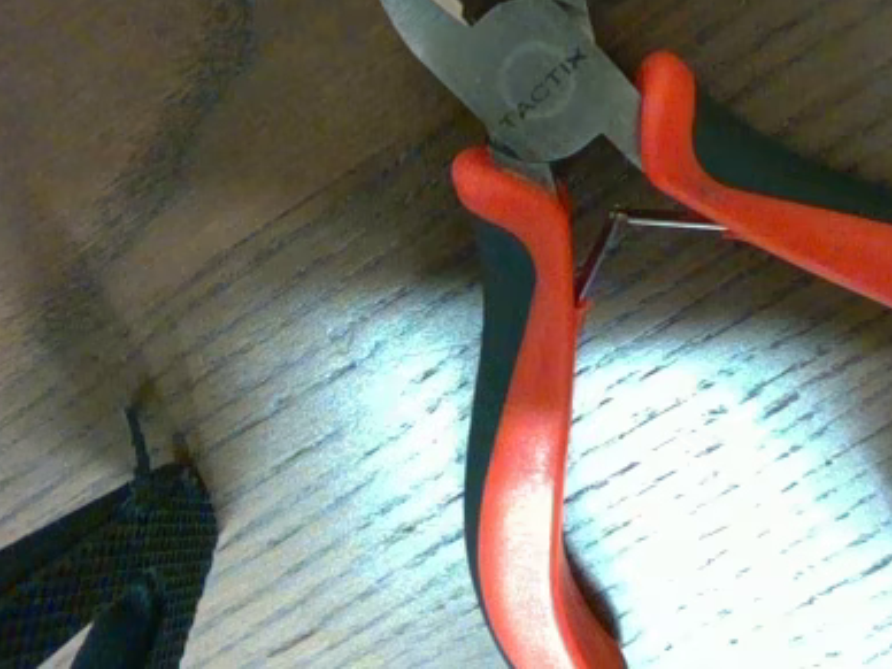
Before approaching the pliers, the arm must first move 0.4 cm to the left and 5.9 cm up.
